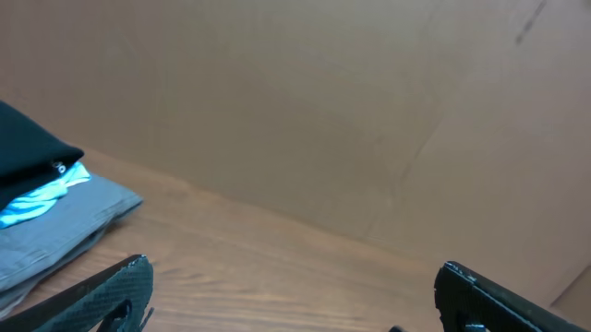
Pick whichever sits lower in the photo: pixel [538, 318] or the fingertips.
pixel [538, 318]
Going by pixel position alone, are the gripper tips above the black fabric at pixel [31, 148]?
no
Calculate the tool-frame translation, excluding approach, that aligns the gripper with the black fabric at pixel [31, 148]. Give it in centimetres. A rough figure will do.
28 cm left, 5 cm down
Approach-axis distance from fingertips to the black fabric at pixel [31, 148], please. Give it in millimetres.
223 mm
